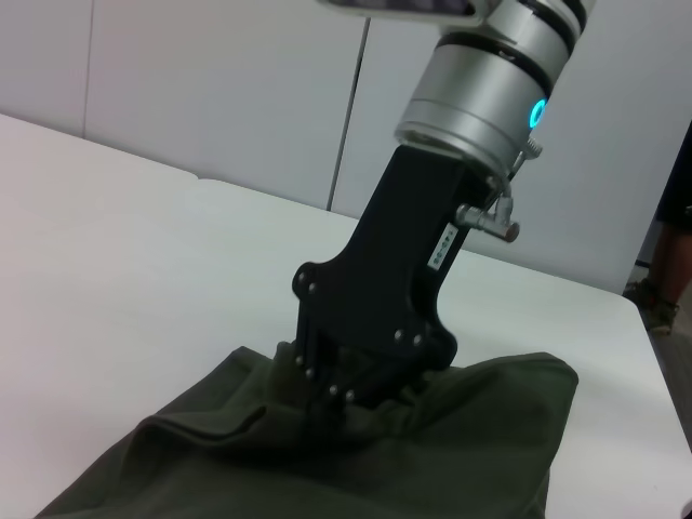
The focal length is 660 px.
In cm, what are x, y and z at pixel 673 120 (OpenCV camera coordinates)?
(36.9, -15.9, 73.6)

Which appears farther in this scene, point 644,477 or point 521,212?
point 521,212

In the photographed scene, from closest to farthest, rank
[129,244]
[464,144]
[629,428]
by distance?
[464,144] < [629,428] < [129,244]

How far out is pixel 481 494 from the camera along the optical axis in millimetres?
370

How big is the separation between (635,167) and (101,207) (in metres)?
0.60

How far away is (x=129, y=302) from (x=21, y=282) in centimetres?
8.3

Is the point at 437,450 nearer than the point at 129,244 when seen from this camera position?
Yes

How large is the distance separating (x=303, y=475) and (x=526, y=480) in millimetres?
125

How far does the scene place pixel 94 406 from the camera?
1.295 ft

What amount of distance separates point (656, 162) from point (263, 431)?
60.0cm

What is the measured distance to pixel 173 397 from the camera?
41.9 cm

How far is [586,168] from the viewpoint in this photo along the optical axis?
77.5 centimetres

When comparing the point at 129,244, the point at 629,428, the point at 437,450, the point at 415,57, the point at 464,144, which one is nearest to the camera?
the point at 464,144

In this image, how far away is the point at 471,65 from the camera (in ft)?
1.01

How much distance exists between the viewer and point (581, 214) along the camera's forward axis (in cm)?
79.3

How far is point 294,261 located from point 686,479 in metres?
0.39

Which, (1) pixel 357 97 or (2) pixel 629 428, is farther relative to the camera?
(1) pixel 357 97

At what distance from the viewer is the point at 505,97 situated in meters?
0.31

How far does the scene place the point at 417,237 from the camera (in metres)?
0.30

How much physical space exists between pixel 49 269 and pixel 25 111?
0.51 meters

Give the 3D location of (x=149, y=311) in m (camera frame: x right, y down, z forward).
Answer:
(-0.148, 0.038, 0.517)

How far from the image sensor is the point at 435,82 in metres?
0.32

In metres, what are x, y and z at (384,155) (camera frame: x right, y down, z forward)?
(0.058, -0.138, 0.835)
